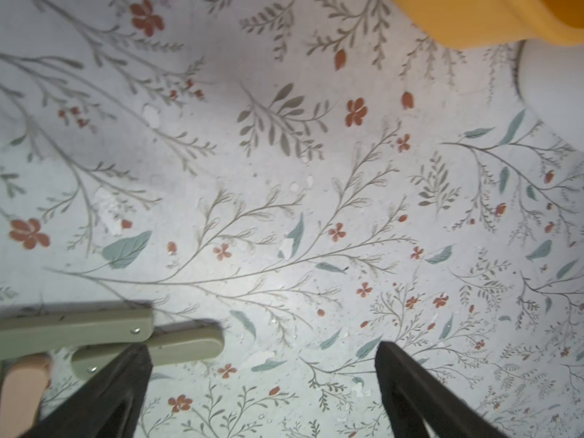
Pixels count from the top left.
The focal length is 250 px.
Of pixel column 375, row 264 and pixel column 144, row 262, which sits deeper in the scene?
Answer: pixel column 375, row 264
camera-to-pixel column 438, row 35 minus camera-to-pixel column 198, row 25, in inches?
Answer: 1.2
How far from the camera would you say pixel column 222, row 166 is, in inches?
Answer: 5.7
What's the distance to pixel column 8, row 164 from the camera position, in inches?
Answer: 4.4
